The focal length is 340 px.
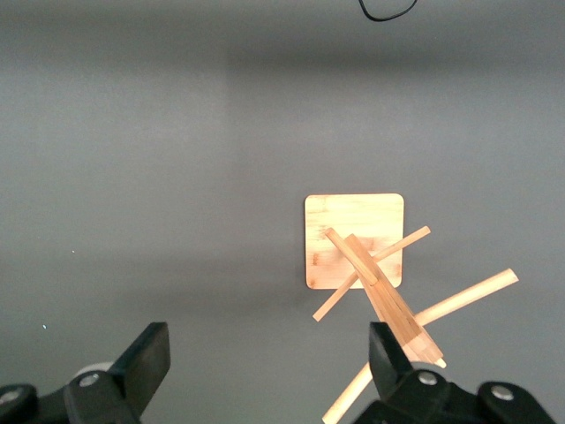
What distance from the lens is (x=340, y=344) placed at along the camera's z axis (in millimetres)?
611

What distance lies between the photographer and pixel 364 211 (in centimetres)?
56.7

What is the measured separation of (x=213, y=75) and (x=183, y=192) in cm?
19.8

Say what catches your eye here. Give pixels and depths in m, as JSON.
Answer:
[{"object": "rack", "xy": [371, 275], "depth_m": 0.361}]

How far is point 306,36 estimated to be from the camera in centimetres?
54.2

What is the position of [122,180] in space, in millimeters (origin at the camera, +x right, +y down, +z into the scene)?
(-278, -56, 581)

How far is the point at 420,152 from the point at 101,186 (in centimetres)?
54.1

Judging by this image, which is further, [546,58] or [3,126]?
[3,126]

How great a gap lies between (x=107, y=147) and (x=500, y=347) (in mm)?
771

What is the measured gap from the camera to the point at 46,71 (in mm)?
560

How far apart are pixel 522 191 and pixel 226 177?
496mm

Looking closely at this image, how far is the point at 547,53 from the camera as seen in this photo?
53.5 cm

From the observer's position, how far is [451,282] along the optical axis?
0.591 m

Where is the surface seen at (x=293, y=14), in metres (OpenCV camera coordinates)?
(0.013, -0.315, 0.538)

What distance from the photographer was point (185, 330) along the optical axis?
2.018 ft

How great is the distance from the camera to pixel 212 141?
0.568 m

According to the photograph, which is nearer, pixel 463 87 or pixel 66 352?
pixel 463 87

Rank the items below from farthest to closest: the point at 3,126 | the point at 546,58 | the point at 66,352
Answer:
the point at 66,352, the point at 3,126, the point at 546,58
